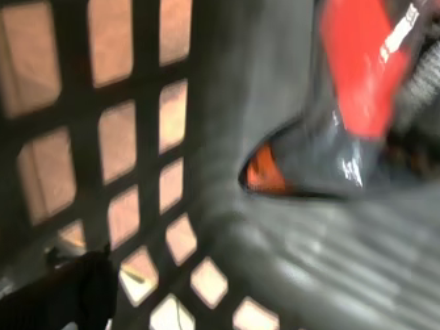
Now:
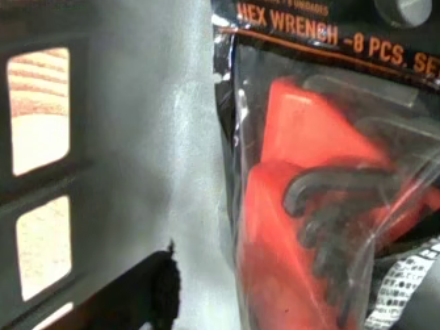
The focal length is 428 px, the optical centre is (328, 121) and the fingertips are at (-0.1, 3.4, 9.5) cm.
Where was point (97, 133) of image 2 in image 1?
out of view
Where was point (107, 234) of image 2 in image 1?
[214, 39]
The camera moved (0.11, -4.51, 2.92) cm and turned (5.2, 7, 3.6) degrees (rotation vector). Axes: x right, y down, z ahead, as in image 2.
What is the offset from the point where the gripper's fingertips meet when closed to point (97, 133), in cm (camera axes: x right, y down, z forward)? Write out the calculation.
In image 1: out of view, so can't triangulate
Estimated depth ~ 10.1 cm
Right of the camera = (x - centre x) * depth / focal length = (97 - 328) * 10.1 / 428 = -5.5 cm
Down from the camera = (y - centre y) * depth / focal length = (133 - 121) * 10.1 / 428 = 0.3 cm
From the fingertips = (right, down, depth) - fingertips = (-5.5, 0.3, 10.1) - (-0.1, 3.4, 9.5) = (-5.4, -3.1, 0.6) cm
Between the fingers? no
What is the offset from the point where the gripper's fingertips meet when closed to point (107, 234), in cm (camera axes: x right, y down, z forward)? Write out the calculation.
In image 1: (214, 39)
Lens distortion: small
Without the rotation = (214, 39) rotated by (-5.2, -7, -3.6) degrees = (154, 85)
Shift in y = 85 - 234 = -149 px
Pixels from centre = 85 - 121 = -36 px
Depth = (focal length * move down - pixels from centre * move ahead) / shift = (428 * (-4.51) - (-36) * 2.92) / (-149) = (-1930.28 - (-105.12)) / (-149) = -1825.16 / (-149) = 12.2 cm
Right of the camera = (x - centre x) * depth / focal length = (107 - 328) * 12.2 / 428 = -6.3 cm
Down from the camera = (y - centre y) * depth / focal length = (234 - 121) * 12.2 / 428 = 3.2 cm
From the fingertips = (right, down, depth) - fingertips = (-6.3, 3.2, 12.2) - (-0.1, 3.4, 9.5) = (-6.2, -0.2, 2.7) cm
Between the fingers? no
